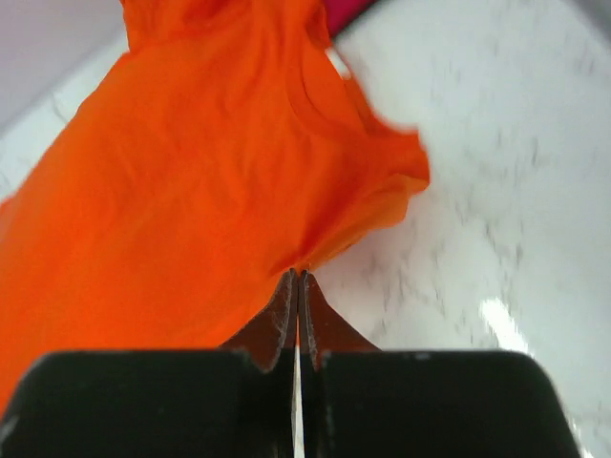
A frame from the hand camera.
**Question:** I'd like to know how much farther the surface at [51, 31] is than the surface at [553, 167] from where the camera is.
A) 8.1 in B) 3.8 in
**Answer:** A

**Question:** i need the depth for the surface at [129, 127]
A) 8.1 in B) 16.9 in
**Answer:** B

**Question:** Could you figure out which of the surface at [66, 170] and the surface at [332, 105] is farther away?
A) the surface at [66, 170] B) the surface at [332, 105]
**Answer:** A

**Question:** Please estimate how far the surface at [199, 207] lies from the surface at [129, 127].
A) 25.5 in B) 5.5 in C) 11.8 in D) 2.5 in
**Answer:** B

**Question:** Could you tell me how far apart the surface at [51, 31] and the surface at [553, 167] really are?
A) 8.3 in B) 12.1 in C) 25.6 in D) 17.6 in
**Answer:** C

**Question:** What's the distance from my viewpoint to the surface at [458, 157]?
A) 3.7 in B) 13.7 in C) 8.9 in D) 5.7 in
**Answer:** B

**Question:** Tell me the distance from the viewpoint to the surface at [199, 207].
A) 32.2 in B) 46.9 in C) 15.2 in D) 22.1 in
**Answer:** C

